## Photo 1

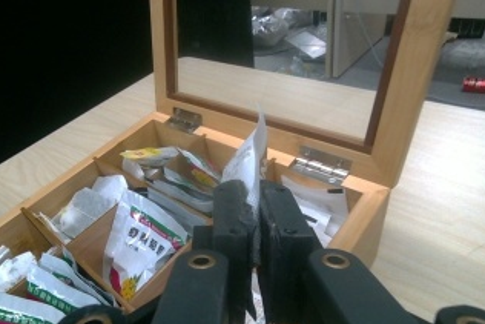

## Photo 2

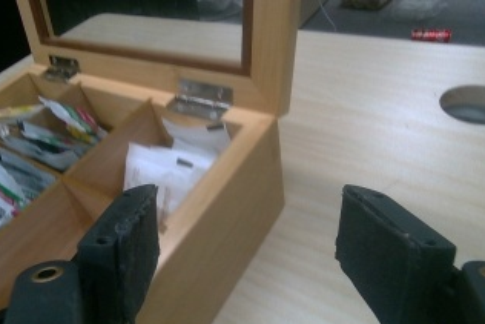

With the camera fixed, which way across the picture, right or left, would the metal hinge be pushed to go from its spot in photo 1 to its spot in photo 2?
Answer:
Left.
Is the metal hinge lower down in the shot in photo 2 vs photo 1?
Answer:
No.
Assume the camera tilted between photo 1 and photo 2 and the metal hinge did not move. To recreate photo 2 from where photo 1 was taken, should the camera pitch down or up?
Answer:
Down.
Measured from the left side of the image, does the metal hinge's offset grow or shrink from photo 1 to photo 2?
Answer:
Shrink.
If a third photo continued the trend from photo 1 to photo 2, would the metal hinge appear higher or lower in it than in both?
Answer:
Higher.
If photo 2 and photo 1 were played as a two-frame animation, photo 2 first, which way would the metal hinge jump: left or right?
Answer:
Right.
